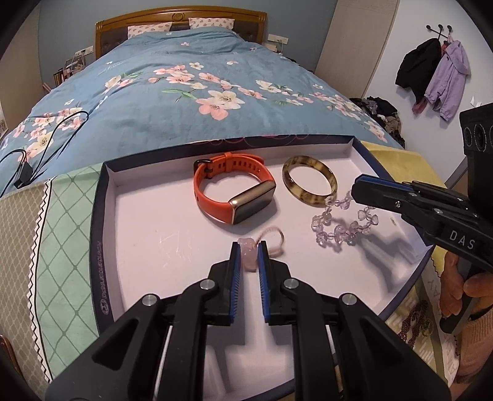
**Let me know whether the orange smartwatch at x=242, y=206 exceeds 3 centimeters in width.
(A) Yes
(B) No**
A

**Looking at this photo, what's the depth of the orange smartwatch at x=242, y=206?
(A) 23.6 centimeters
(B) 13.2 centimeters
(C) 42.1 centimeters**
B

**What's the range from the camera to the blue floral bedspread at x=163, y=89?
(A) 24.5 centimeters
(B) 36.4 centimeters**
B

